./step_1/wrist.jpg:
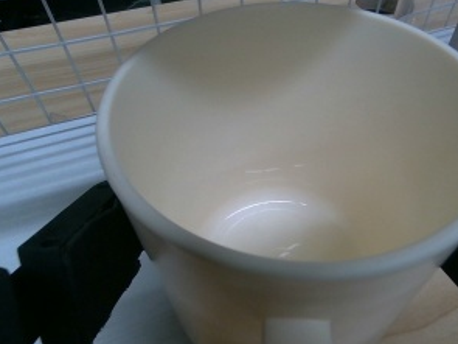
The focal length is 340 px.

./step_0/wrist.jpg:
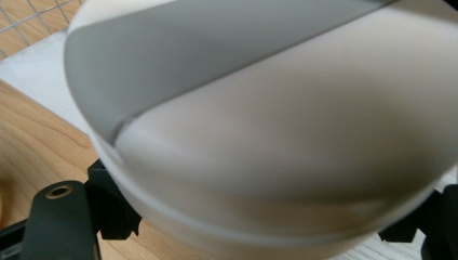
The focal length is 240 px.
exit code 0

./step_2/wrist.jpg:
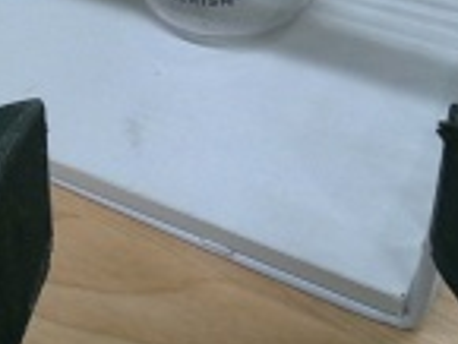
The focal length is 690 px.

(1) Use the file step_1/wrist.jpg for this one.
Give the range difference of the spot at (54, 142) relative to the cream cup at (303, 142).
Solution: approximately 2.8 inches
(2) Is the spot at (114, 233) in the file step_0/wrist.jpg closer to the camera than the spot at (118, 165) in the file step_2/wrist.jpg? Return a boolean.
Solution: true
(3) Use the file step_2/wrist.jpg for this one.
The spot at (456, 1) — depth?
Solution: approximately 10.1 inches
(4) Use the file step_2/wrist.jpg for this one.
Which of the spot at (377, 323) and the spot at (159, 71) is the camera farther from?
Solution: the spot at (159, 71)
